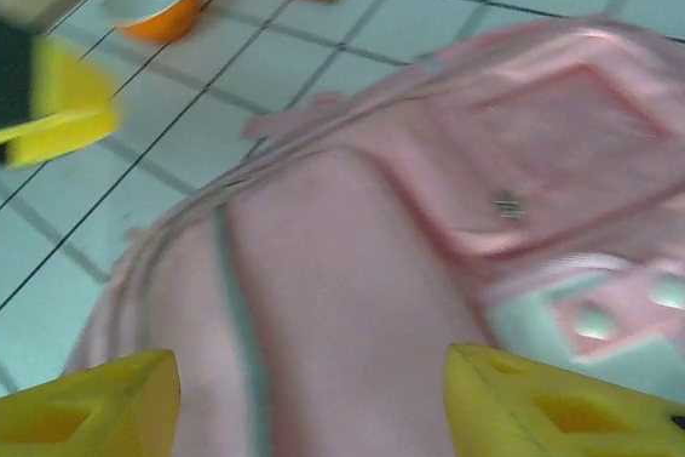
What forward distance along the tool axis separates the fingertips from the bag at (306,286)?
0.13 metres.

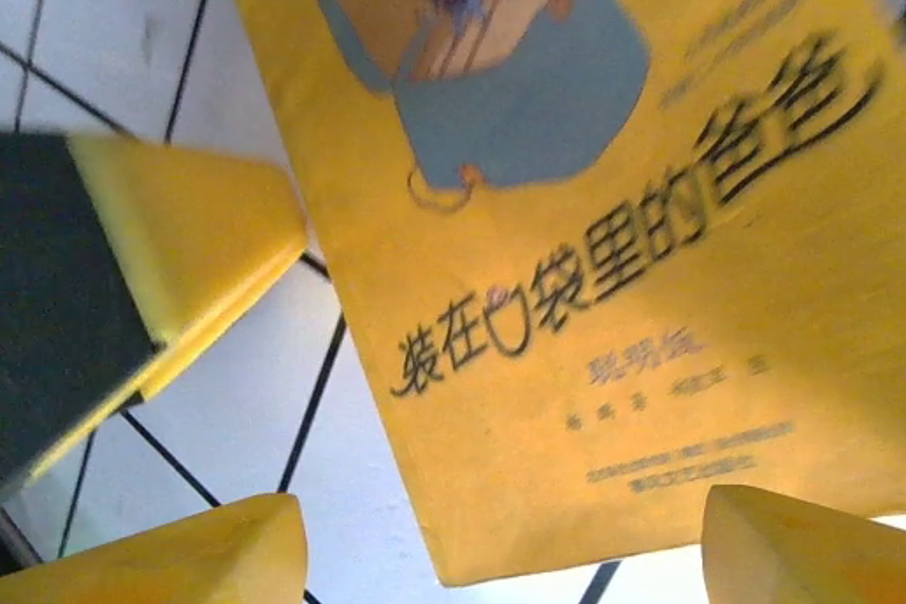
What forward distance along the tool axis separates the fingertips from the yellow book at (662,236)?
0.06 metres.

